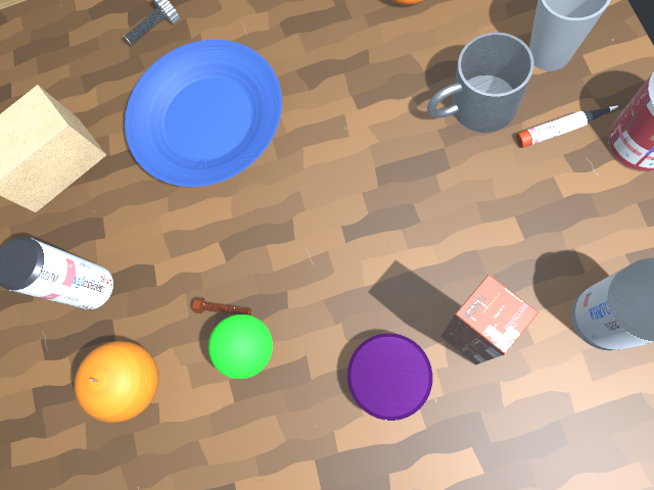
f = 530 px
**Which sits closer to the camera, the bolt at <153, 19> or the can at <389, 377>, in this frame?**
can

**What's the range from the camera to the box at <488, 322> (inches)? Just the number.**
15.3

**Depth reading at the plate at <203, 112> (inches)? Just the number.**
26.3

**How far into the scene is pixel <568, 30>, counting from the camera (inches)? Just the number.**
21.1

**What's the camera's distance to pixel <207, 139> (inches)? Just the number.**
25.9

**which is deeper pixel <202, 113> or pixel <566, 478>**
pixel <202, 113>

